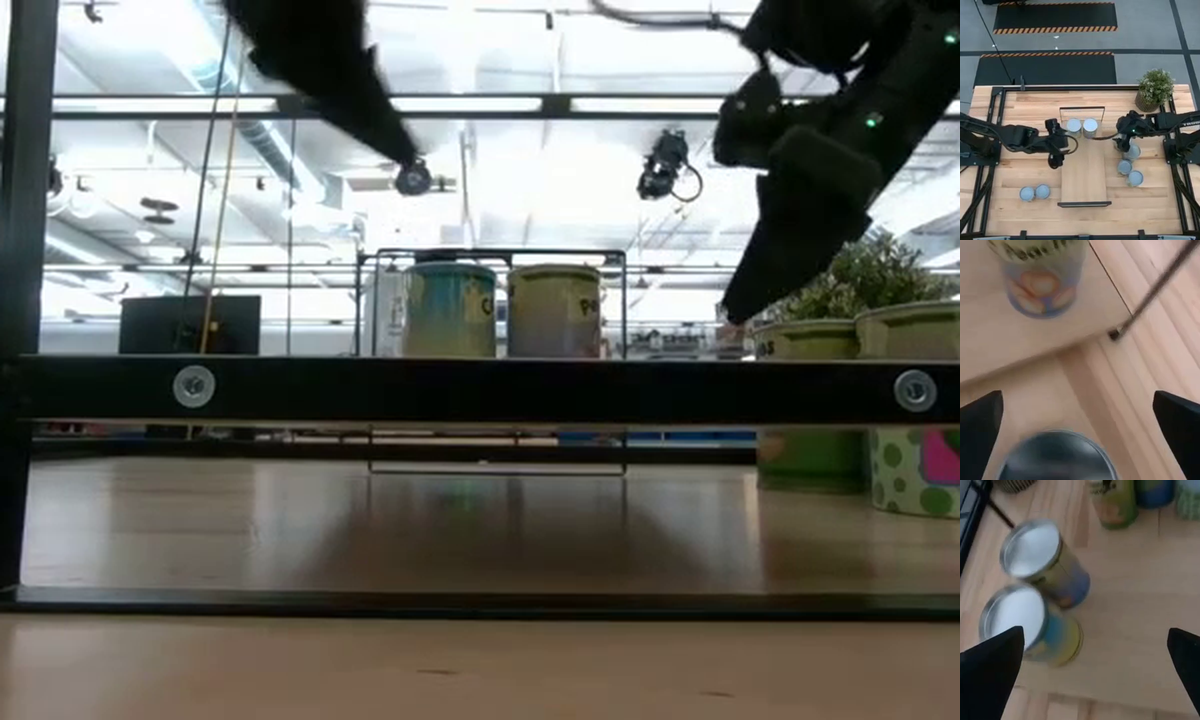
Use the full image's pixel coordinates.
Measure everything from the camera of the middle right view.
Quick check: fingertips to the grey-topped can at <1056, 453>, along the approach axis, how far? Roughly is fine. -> 5 cm.
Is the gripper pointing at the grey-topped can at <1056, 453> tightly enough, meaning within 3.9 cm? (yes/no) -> No.
